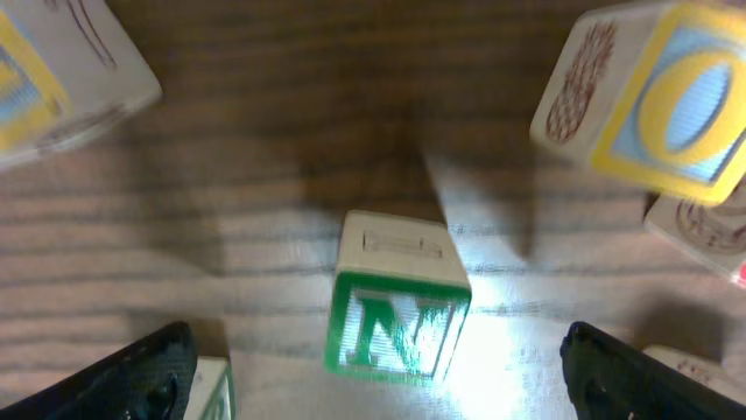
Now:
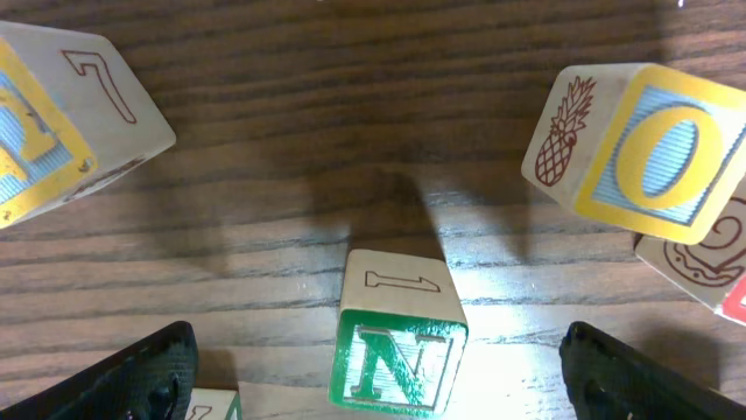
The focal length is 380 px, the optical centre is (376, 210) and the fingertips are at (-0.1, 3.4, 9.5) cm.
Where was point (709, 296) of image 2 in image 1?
[723, 265]
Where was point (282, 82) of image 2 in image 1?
[276, 28]
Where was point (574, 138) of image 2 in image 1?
[591, 89]
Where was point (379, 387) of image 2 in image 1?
[376, 355]
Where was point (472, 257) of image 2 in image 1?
[475, 222]
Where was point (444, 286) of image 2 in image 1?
[446, 251]
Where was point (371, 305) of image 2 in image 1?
[369, 270]
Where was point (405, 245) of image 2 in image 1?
[404, 207]
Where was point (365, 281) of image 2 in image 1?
[363, 244]
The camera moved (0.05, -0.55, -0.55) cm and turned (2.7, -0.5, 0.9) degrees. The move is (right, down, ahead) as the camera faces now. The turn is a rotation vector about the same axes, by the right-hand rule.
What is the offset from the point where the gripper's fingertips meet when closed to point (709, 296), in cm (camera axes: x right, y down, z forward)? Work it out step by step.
In image 1: (723, 265)
Lens distortion: small
Corrected for the turn = (723, 265) rotated by (-2.7, 0.5, -0.9) degrees = (733, 278)
Parallax in x = 733 - 709 = 24 px
Pixels from centre = 733 - 376 = 357 px
Depth = (focal length * move right - pixels from centre * move ahead) / parallax = (380 * 0.05 - 357 * (-0.55)) / 24 = (19 - (-196.35)) / 24 = 215.35 / 24 = 9.0 cm
Right of the camera ~ 8.0 cm
Down from the camera ~ 2.1 cm
Offset = (right, down, depth) - fingertips = (8.0, 2.1, 9.0) - (-0.1, 3.4, 9.5) = (8.1, -1.3, -0.5) cm
Would closing now pinch that exact spot? no
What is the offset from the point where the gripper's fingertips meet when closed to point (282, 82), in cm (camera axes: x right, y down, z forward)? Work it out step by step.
In image 1: (276, 28)
Lens distortion: small
Corrected for the turn = (276, 28) rotated by (-2.7, 0.5, -0.9) degrees = (279, 51)
Parallax in y = 51 - 82 = -31 px
Pixels from centre = 51 - 210 = -159 px
Depth = (focal length * move down - pixels from centre * move ahead) / parallax = (380 * (-0.55) - (-159) * (-0.55)) / (-31) = (-209 - 87.45) / (-31) = -296.45 / (-31) = 9.6 cm
Right of the camera = (x - centre x) * depth / focal length = (282 - 376) * 9.6 / 380 = -2.4 cm
Down from the camera = (y - centre y) * depth / focal length = (82 - 210) * 9.6 / 380 = -3.2 cm
Offset = (right, down, depth) - fingertips = (-2.4, -3.2, 9.6) - (-0.1, 3.4, 9.5) = (-2.3, -6.6, 0.1) cm
Would closing now pinch that exact spot? no
